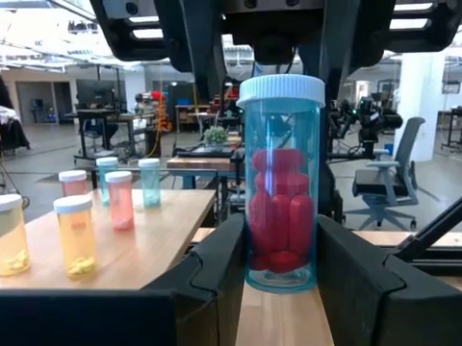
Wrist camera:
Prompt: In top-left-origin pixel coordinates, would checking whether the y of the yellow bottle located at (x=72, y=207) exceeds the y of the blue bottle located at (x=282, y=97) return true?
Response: yes

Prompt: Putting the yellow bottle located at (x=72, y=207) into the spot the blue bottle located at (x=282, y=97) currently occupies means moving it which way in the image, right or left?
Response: right

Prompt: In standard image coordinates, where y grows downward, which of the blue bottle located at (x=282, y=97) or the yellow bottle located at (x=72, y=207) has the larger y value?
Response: the yellow bottle

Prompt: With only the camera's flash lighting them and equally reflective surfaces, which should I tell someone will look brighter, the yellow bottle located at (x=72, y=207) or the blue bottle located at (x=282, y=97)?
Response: the blue bottle

